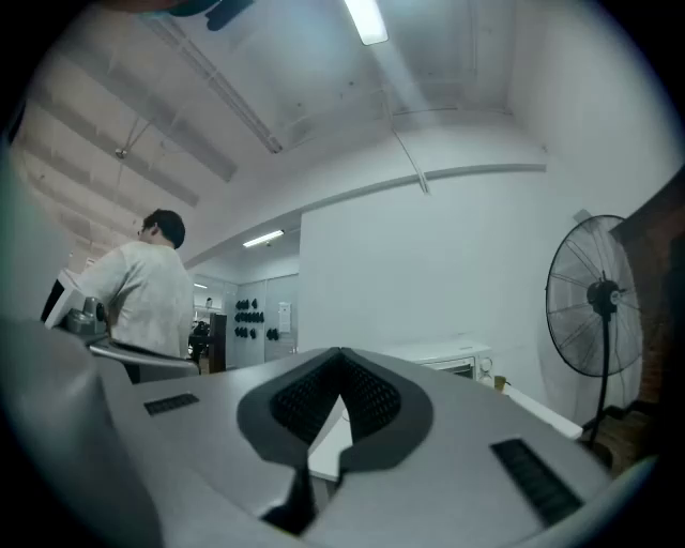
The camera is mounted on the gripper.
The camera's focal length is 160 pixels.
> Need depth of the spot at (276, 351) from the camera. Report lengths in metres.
3.22 m.
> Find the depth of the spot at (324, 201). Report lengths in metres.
1.27 m.
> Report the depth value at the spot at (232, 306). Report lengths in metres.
4.04 m.
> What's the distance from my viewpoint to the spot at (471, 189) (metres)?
0.88 m.
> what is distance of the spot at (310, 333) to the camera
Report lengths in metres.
1.03 m.
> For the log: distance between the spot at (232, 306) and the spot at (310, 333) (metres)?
4.26 m.
